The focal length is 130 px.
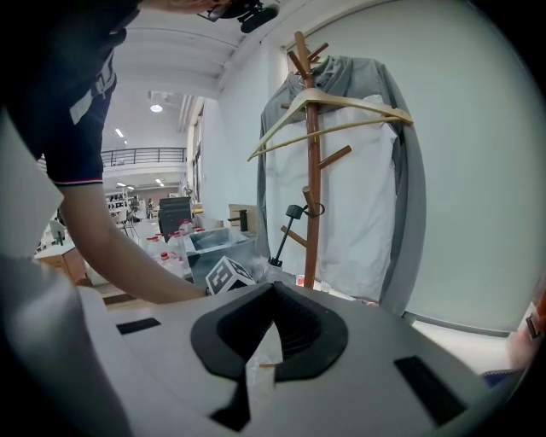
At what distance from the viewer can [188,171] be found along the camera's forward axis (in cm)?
428.6

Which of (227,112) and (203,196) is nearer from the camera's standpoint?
(227,112)

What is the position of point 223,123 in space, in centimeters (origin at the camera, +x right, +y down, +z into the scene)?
(-62.3, -119.7, 133.2)

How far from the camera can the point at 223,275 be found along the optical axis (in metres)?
0.216

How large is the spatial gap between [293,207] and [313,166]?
0.122m

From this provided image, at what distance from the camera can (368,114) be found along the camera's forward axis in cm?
20.3

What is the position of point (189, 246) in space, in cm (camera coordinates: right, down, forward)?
(-48.5, 15.6, 66.0)

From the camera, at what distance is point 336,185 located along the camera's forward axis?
302 mm

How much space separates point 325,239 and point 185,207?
207.1cm

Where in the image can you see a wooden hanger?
[341,107]

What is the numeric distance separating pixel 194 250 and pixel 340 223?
674mm

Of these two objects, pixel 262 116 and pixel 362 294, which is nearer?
pixel 362 294

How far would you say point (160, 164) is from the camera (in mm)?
4455

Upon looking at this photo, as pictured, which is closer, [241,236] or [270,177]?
[270,177]

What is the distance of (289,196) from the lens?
43.7cm

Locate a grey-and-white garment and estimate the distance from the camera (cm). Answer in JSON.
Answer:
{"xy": [358, 206], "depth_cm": 26.8}

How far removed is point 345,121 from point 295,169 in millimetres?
201

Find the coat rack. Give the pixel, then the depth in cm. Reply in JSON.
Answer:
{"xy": [313, 171], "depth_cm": 31.1}

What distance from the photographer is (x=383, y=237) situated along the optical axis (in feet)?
0.788

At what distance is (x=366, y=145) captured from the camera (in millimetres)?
233
